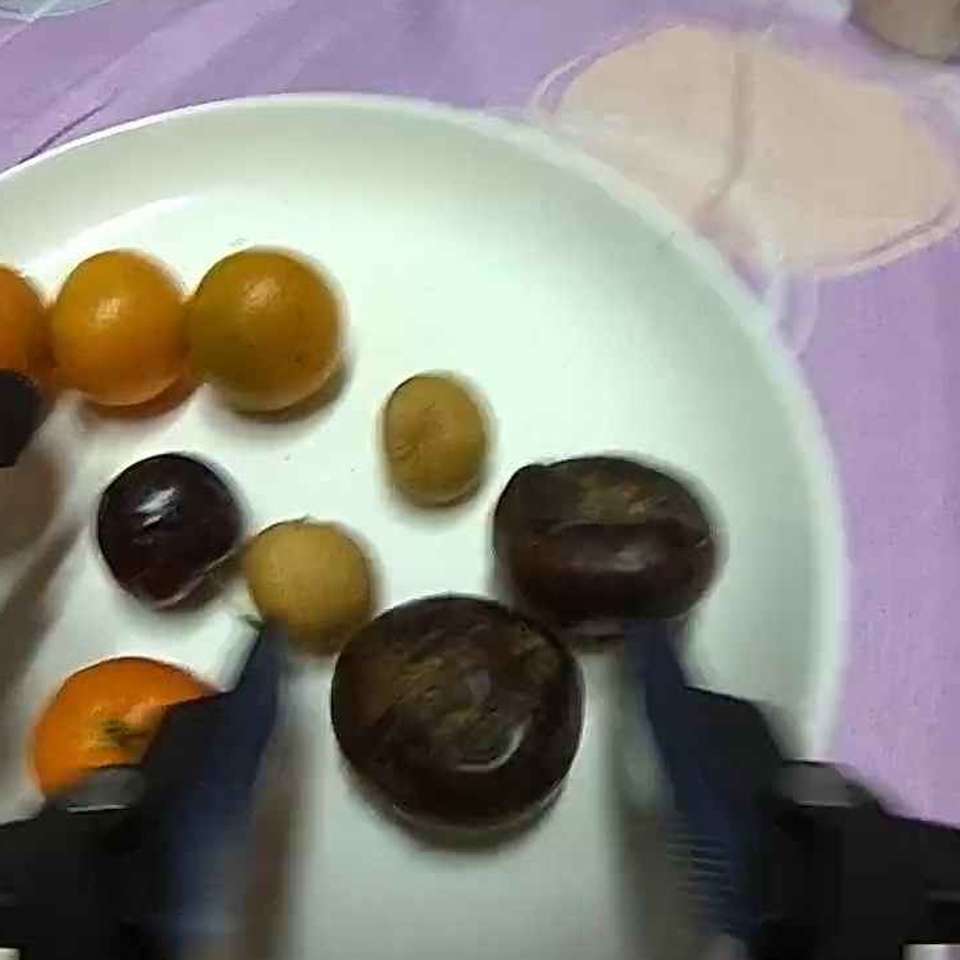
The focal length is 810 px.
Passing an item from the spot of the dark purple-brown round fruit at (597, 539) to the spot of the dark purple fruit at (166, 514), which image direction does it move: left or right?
left
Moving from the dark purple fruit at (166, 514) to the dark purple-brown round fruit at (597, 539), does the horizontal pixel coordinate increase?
yes
